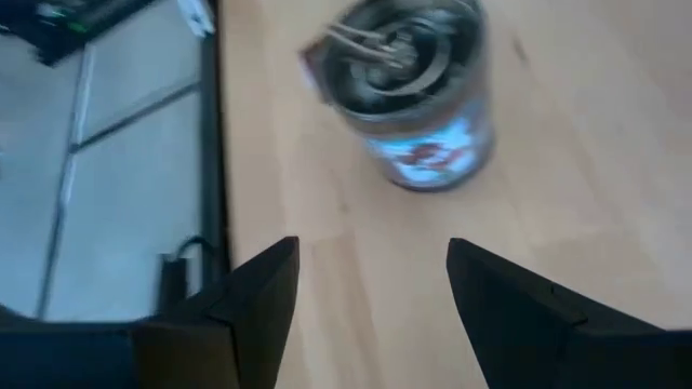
Operator: If the end effector travels 5 centimeters straight along where it's pointed, does it stop short of the silver tin can at (416,86)?
Robot: yes
Operator: You're looking through the wrist camera. How would you move to aim straight at the silver tin can at (416,86)? Use centimetres. No need to be exact.
Robot: 2 right; 5 up
